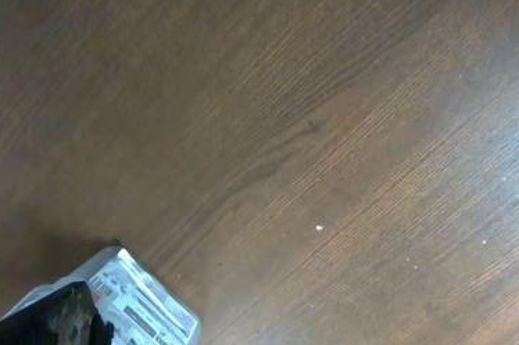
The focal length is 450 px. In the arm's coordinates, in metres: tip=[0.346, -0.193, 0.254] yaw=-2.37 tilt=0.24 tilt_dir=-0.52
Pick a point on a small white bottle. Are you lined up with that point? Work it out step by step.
Small white bottle: at (156, 323)
Spot straight below the gripper: (335, 121)
Offset right in the picture: about -0.140 m
Offset up in the picture: about -0.161 m
Picture right, in the arm's axes = (cos(yaw), sin(yaw)) = (cos(-2.37), sin(-2.37)) = (-0.717, -0.697)
Picture up, in the arm's axes = (-sin(yaw), cos(yaw)) = (0.697, -0.717)
Move = offset right * picture right + offset up * picture up = -0.140 * (-0.717, -0.697) + (-0.161) * (0.697, -0.717) = (-0.012, 0.213) m
New position = tip + move = (0.346, -0.193) + (-0.012, 0.213) = (0.334, 0.020) m
Length of the move = sqrt((-0.012)^2 + 0.213^2) = 0.213 m
Lined up (within 0.02 m)? 0.213 >= 0.02, so no
